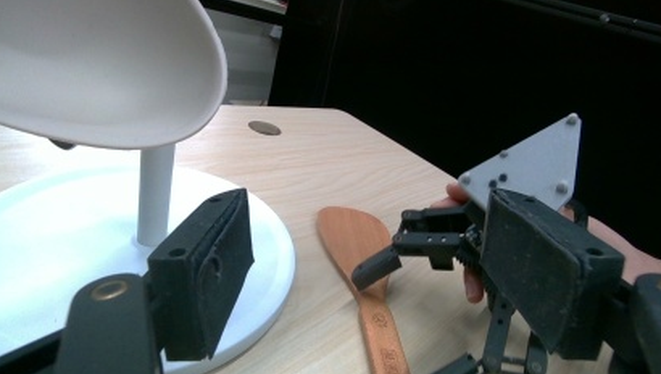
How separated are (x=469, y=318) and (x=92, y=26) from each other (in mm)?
312

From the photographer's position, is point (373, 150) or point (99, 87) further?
point (373, 150)

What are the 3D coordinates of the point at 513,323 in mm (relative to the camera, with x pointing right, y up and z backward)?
(159, -119, -300)

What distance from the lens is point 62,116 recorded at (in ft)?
0.396

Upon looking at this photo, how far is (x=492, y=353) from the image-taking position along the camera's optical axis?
0.203 m

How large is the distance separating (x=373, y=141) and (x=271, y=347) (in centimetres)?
45.3

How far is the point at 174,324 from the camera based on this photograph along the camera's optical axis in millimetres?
70

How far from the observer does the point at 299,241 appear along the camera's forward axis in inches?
12.22

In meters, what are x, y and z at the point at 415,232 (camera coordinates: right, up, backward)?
(0.065, -0.035, -0.266)

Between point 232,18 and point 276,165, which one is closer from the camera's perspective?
point 276,165

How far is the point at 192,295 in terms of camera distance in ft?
0.224

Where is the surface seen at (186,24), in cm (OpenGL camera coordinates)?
(-5.4, 6.0, -13.0)

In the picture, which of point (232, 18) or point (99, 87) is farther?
point (232, 18)

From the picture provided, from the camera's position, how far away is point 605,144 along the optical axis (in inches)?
37.35

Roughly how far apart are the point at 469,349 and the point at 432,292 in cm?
5.5

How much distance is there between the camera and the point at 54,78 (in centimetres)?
12.7

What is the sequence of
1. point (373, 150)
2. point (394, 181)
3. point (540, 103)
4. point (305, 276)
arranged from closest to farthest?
point (305, 276), point (394, 181), point (373, 150), point (540, 103)

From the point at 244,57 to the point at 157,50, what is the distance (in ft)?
5.403

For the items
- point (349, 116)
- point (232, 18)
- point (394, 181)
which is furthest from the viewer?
point (232, 18)

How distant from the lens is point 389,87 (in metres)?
1.369

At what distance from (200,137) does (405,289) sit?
293 mm

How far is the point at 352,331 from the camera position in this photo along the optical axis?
242mm

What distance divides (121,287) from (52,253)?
7.64 inches
